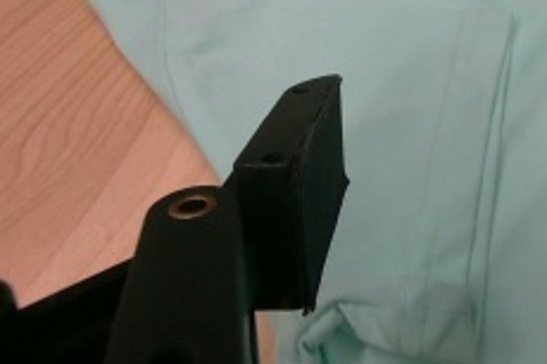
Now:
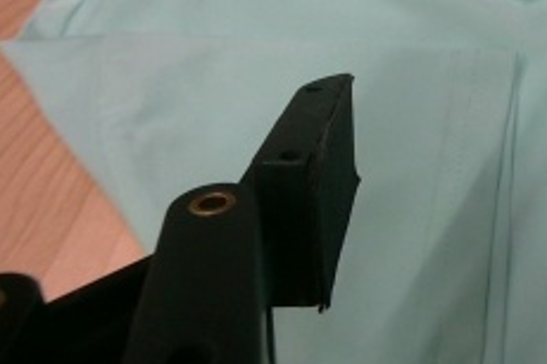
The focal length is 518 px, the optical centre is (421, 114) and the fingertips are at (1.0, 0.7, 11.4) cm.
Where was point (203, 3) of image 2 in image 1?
out of view
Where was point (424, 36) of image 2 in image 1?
out of view
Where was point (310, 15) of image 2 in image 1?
out of view
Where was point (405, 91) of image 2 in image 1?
[416, 41]
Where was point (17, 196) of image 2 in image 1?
[94, 109]
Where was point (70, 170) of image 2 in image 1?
[138, 89]
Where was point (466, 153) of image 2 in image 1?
[466, 89]
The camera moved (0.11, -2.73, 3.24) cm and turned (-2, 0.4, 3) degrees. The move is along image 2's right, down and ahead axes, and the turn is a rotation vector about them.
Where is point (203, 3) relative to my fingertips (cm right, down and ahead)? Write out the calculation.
Same point in image 1: out of view, so can't triangulate
Depth ≈ 18.1 cm
Right of the camera = (x - centre x) * depth / focal length = (203 - 421) * 18.1 / 518 = -7.6 cm
Down from the camera = (y - centre y) * depth / focal length = (3 - 114) * 18.1 / 518 = -3.9 cm
Offset = (right, down, depth) - fingertips = (-7.6, -3.9, 18.1) - (1.0, 0.7, 11.4) = (-8.6, -4.6, 6.7) cm
Between the fingers? no
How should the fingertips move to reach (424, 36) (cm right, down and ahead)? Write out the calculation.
Same point in image 1: out of view, so can't triangulate
Depth ≈ 17.1 cm
Right of the camera = (x - centre x) * depth / focal length = (424 - 421) * 17.1 / 518 = 0.1 cm
Down from the camera = (y - centre y) * depth / focal length = (36 - 114) * 17.1 / 518 = -2.6 cm
Offset = (right, down, depth) - fingertips = (0.1, -2.6, 17.1) - (1.0, 0.7, 11.4) = (-0.9, -3.3, 5.7) cm
Between the fingers? no
